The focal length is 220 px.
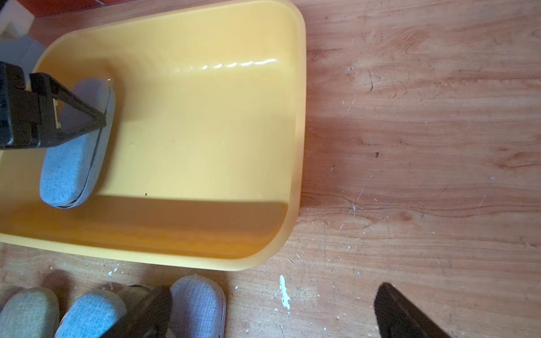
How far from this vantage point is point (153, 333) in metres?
0.083

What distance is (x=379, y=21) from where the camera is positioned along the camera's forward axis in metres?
0.268

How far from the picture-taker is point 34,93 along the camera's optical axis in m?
0.233

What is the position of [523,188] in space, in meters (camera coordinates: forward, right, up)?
(0.186, 0.224, -0.016)

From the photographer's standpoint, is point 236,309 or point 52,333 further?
point 52,333

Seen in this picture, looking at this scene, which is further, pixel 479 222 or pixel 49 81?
pixel 49 81

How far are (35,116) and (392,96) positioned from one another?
0.382m

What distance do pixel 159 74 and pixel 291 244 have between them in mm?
294

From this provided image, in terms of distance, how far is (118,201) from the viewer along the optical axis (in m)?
0.289

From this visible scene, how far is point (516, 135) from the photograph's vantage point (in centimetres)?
19.8

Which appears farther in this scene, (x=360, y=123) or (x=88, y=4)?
(x=88, y=4)

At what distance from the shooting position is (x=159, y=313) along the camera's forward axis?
0.284ft

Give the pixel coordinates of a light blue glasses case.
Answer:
[72, 172]

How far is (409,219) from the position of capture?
201 millimetres

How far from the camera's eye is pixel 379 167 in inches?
8.69

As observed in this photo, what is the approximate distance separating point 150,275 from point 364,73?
1.091 ft

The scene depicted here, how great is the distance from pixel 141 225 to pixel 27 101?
0.163 metres

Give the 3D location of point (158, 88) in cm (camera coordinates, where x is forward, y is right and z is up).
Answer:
(32.6, -16.6, 11.1)
